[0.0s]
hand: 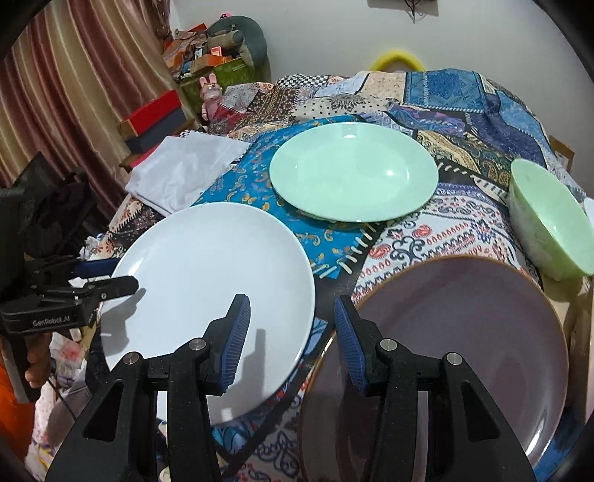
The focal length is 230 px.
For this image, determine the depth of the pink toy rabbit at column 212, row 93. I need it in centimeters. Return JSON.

{"value_cm": 75.2}

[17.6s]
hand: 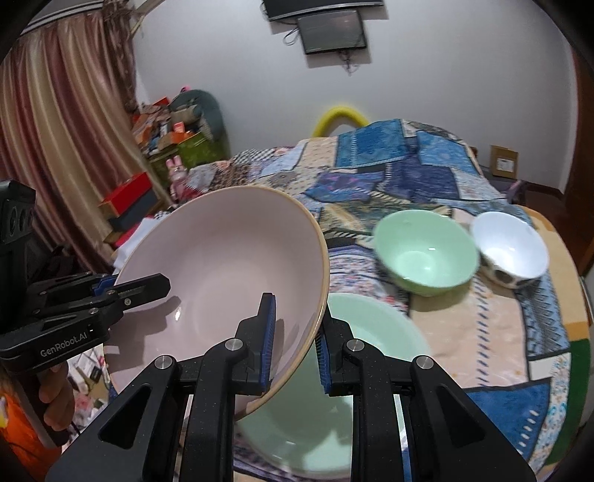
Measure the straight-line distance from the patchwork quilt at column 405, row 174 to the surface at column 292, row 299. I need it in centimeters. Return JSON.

{"value_cm": 50.9}

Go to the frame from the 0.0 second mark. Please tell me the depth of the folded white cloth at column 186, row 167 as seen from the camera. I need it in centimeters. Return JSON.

{"value_cm": 58.8}

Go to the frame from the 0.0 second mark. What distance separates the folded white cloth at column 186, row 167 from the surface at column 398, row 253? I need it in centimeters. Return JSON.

{"value_cm": 62.1}

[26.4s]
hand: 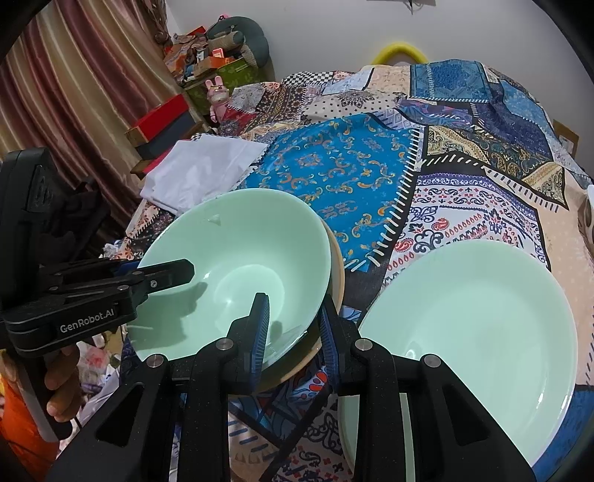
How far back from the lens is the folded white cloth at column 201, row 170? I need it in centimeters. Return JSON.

{"value_cm": 61.2}

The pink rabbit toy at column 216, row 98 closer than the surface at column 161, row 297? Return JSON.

{"value": false}

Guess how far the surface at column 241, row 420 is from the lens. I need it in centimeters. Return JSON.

{"value_cm": 13.0}

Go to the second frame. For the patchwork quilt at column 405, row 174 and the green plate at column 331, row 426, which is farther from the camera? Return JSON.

{"value": "patchwork quilt"}

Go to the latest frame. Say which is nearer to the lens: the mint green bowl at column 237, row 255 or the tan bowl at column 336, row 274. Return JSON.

{"value": "tan bowl"}

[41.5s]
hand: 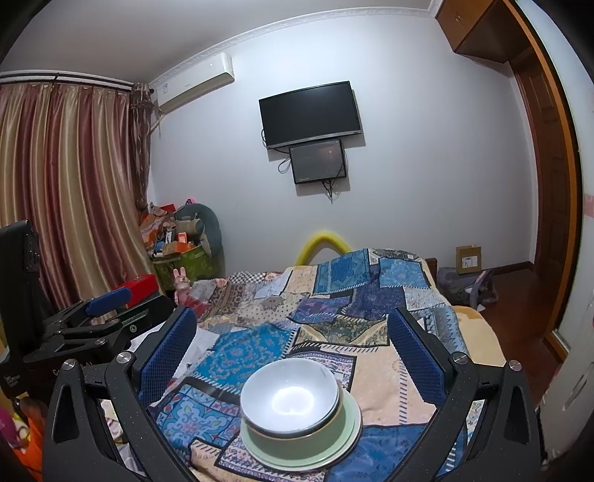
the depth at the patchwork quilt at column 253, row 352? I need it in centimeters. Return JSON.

{"value_cm": 54.2}

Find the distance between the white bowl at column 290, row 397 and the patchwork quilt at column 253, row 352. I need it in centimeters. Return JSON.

{"value_cm": 24.1}

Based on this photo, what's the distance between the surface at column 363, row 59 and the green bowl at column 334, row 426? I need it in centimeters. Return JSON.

{"value_cm": 211.9}

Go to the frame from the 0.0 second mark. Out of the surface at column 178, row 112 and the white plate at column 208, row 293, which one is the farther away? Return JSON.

{"value": "surface at column 178, row 112"}

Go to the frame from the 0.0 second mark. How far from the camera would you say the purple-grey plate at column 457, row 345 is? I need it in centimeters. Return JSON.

{"value_cm": 9.9}

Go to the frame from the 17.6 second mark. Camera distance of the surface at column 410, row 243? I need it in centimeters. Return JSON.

{"value_cm": 30.6}

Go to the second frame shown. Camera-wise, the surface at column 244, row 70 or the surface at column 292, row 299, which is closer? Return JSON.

{"value": "surface at column 292, row 299"}

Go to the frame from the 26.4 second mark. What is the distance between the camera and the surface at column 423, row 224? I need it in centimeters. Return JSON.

{"value_cm": 17.8}

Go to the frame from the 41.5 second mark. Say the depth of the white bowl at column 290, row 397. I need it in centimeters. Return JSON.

{"value_cm": 32.2}

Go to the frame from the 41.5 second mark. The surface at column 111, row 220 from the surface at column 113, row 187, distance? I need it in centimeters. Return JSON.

{"value_cm": 29.7}

